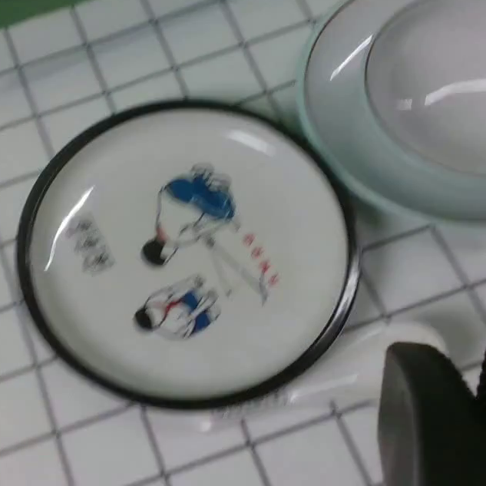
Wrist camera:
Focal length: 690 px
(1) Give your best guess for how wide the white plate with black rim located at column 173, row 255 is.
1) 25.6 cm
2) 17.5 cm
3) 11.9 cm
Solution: 2)
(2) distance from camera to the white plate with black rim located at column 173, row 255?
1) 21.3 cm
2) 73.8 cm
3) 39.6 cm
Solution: 3)
